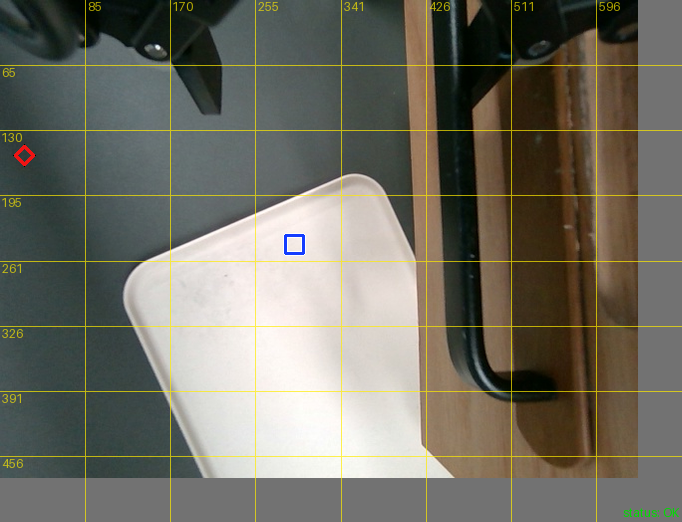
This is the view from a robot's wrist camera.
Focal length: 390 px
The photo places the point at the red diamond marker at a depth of 34.4 centimeters.
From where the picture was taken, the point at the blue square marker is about 38.3 centimeters away.
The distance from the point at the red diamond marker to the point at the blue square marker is 25.9 centimeters.
